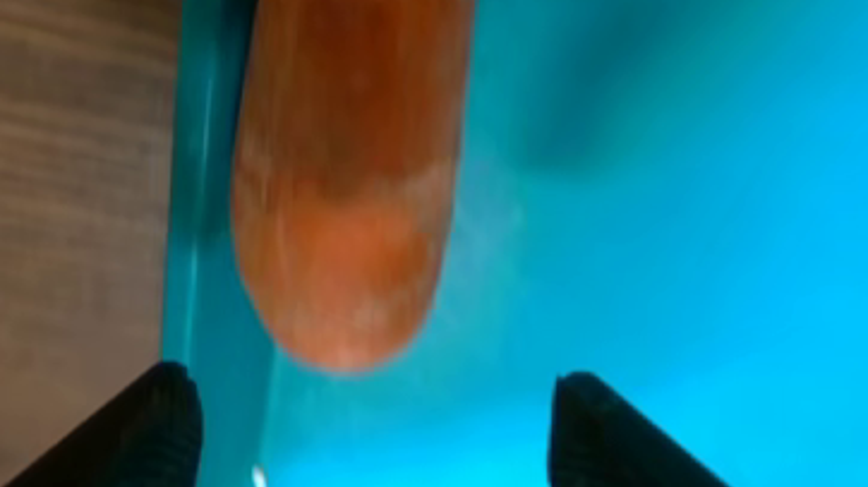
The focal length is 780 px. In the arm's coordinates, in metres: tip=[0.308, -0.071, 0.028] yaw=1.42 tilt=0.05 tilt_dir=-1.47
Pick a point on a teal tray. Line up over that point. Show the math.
Teal tray: at (758, 178)
Spot straight below the gripper: (372, 374)
Gap right in the image ≈ 0.056 m
Gap up in the image ≈ 0.015 m
Image right, in the arm's axes = (cos(yaw), sin(yaw)) = (cos(1.42), sin(1.42)) = (0.150, 0.989)
Image up, in the arm's axes = (-sin(yaw), cos(yaw)) = (-0.989, 0.150)
Move = gap right × image right + gap up × image up = 0.056 × (0.150, 0.989) + 0.015 × (-0.989, 0.150) = (-0.006, 0.058) m
Target = tip + move = (0.308, -0.071) + (-0.006, 0.058) = (0.302, -0.013) m
Distance to move = √((-0.006)² + 0.058²) = 0.058 m
Lined up before moving (within 0.02 m)? 0.058 ≥ 0.02, so no
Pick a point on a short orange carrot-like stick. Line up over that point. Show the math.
Short orange carrot-like stick: at (363, 34)
Spot straight below the gripper: (372, 374)
Gap right in the image ≈ -0.002 m
Gap up in the image ≈ 0.044 m
Image right, in the arm's axes = (cos(yaw), sin(yaw)) = (cos(1.42), sin(1.42)) = (0.150, 0.989)
Image up, in the arm's axes = (-sin(yaw), cos(yaw)) = (-0.989, 0.150)
Move = gap right × image right + gap up × image up = -0.002 × (0.150, 0.989) + 0.044 × (-0.989, 0.150) = (-0.044, 0.005) m
Target = tip + move = (0.308, -0.071) + (-0.044, 0.005) = (0.264, -0.066) m
Distance to move = √((-0.044)² + 0.005²) = 0.044 m
Lined up before moving (within 0.02 m)? 0.044 ≥ 0.02, so no
